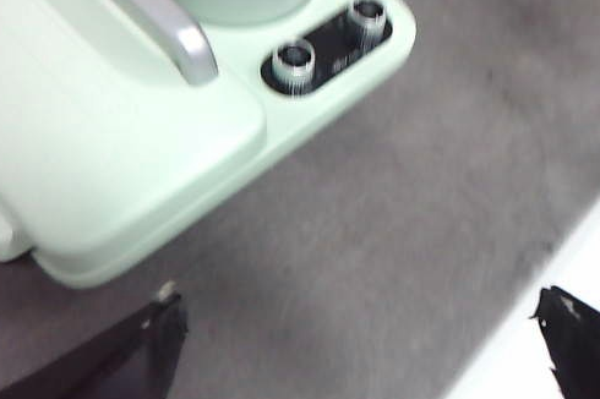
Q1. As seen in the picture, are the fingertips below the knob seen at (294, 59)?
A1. yes

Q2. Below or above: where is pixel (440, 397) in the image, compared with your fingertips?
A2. below

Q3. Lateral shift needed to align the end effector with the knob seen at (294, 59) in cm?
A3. left: 5.5 cm

